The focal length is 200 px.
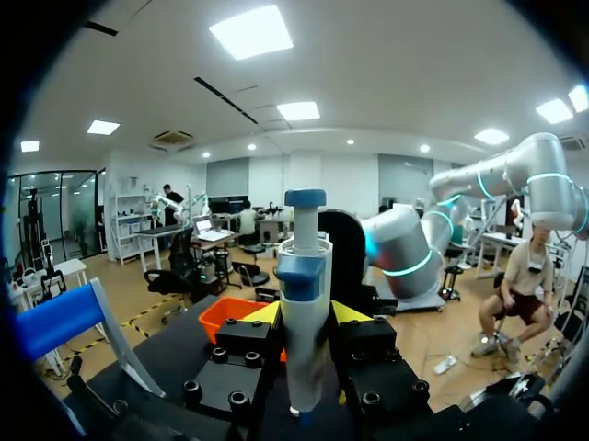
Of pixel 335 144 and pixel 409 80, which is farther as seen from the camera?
pixel 335 144

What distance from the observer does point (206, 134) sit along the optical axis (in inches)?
132.29

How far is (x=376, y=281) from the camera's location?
2480 mm

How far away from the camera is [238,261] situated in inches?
141.13

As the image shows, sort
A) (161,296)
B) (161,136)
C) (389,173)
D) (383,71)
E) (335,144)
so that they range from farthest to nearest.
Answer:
(389,173)
(335,144)
(161,136)
(161,296)
(383,71)

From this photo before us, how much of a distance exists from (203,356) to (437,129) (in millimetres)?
4271

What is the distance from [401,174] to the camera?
4.83 meters

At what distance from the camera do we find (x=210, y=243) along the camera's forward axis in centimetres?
184.5

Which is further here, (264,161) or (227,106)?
(264,161)

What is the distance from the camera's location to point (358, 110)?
2630mm

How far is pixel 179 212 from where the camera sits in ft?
7.71

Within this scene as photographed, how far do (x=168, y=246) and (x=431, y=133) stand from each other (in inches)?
267.11

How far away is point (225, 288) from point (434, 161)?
6039mm

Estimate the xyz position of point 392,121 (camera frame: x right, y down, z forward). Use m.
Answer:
(1.596, -1.956, 2.875)

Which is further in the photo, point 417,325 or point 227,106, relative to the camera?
point 227,106

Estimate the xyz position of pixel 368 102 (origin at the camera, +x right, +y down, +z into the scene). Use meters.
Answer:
(0.946, -1.873, 2.309)

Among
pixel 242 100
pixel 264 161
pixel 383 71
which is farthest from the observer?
pixel 264 161

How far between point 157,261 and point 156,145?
2811 mm

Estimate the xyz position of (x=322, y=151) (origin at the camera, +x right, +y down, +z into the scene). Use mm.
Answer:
(504, -2145, 5003)

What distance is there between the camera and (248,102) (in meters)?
2.34

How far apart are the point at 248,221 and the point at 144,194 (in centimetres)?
282.1

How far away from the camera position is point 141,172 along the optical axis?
10.981 ft

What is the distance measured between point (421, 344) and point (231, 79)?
335.9cm
